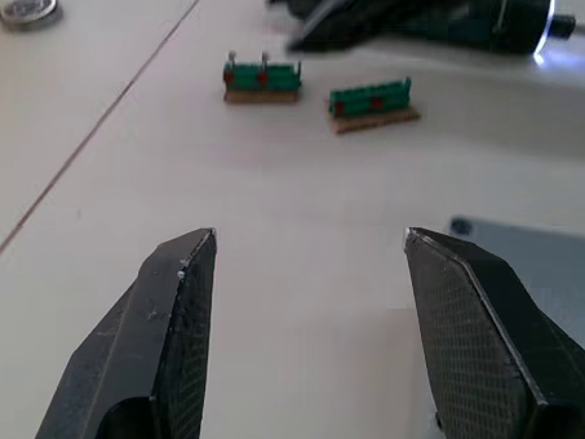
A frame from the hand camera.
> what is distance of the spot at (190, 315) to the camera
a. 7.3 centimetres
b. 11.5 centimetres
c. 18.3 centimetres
a
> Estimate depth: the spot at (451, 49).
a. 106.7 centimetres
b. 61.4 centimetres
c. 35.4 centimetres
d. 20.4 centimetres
c
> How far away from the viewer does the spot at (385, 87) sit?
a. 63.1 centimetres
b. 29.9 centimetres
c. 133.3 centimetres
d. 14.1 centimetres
b
